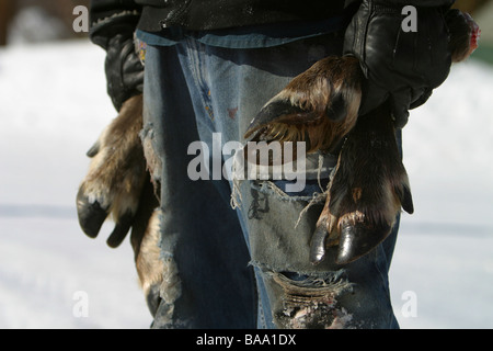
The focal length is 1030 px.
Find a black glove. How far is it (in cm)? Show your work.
Position in the image: (123, 70)
Opposite edges: (121, 108), (122, 34)
Apparent size = sqrt((122 - 121)^2 + (108 - 34)^2) = 74 px
Physical size ≈ 12.0 cm
Distance = focal length * physical size / apparent size = 1030 * 12.0 / 74 = 167.0 cm
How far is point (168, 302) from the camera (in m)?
1.664
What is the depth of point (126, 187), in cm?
165.9
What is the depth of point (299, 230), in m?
1.396
